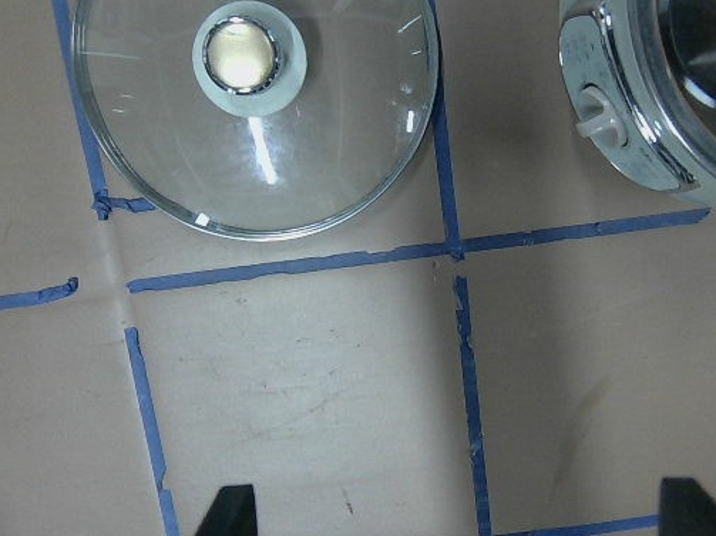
Say how far the lid seen at (155, 132) is from pixel (379, 451). No need to be exact.
Approximately 11 inches
Give me the difference in range between pixel (288, 504) and pixel (116, 50), the first being farther. No need to be exact.
Approximately 3 inches
How far from the camera would you say the lid seen at (155, 132) is? No need to be exact.
Approximately 18 inches
How far is pixel (379, 451) from me, looking through this camera? No need to be exact.
Approximately 20 inches
From where this photo was taken, how far away is pixel (30, 273)? No need to be exact.
Approximately 19 inches
